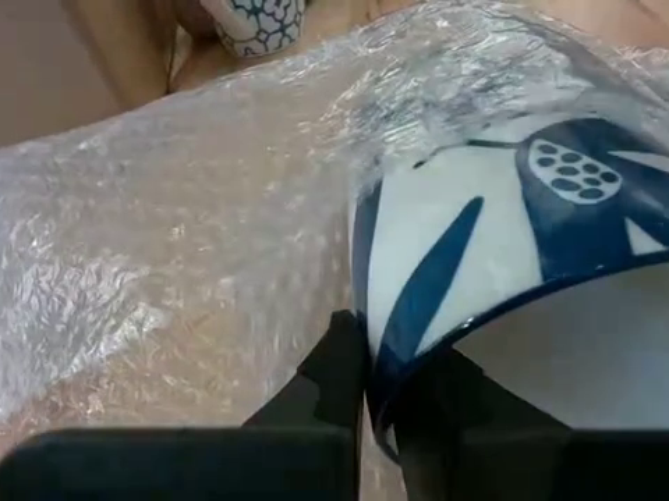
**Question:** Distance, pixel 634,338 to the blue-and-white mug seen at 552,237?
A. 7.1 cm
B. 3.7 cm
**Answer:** A. 7.1 cm

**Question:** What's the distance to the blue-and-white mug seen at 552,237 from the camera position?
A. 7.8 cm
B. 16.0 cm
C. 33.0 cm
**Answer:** A. 7.8 cm

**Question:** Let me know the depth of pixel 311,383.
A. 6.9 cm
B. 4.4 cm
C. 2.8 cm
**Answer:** A. 6.9 cm

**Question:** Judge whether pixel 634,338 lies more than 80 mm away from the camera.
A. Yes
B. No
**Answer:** A. Yes

